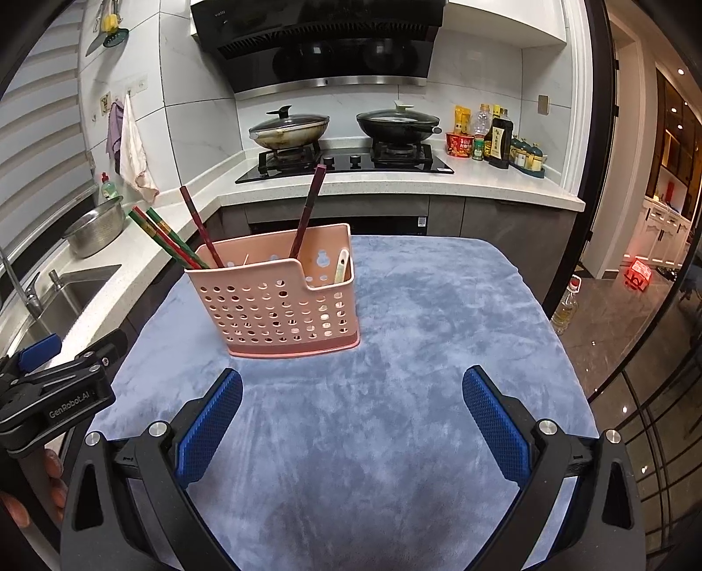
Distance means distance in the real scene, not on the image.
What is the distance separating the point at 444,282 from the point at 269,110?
1206 millimetres

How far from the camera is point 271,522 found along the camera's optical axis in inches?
7.10

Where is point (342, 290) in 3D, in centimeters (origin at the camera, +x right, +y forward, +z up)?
(-1.0, 28.6, 0.5)

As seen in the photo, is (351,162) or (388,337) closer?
(388,337)

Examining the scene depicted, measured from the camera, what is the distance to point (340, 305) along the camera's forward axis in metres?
0.302

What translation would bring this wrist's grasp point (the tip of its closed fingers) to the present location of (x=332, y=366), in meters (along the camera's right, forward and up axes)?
(-0.025, 0.191, -0.050)

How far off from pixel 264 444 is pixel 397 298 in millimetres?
273

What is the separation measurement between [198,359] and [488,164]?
3.986 feet

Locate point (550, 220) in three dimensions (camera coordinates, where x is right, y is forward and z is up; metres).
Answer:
(0.729, 0.778, 0.276)

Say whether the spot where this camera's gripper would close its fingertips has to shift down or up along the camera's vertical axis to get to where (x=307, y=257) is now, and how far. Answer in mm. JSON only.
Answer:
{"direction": "up", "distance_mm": 81}

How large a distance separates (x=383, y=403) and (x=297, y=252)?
0.193 meters

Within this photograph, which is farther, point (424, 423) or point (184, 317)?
point (184, 317)

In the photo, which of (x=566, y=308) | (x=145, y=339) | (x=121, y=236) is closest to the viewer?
(x=145, y=339)

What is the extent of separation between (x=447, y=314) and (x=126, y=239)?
876 millimetres

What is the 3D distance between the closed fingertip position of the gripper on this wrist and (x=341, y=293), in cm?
16.5

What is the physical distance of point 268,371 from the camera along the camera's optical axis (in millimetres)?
320

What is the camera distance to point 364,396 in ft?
0.941

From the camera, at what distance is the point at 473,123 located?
1035 mm

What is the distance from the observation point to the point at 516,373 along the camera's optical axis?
0.925 ft

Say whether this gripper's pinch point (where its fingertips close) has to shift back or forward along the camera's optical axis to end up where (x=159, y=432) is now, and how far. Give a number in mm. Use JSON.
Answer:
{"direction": "back", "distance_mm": 69}

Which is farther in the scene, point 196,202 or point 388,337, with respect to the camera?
point 196,202

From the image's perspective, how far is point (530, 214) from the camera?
775mm

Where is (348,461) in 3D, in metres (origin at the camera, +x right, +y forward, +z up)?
(-0.004, 0.231, -0.163)

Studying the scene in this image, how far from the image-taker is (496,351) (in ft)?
1.024

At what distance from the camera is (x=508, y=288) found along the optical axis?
16.21 inches

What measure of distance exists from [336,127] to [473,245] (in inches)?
38.02

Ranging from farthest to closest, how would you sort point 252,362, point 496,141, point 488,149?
point 488,149, point 496,141, point 252,362
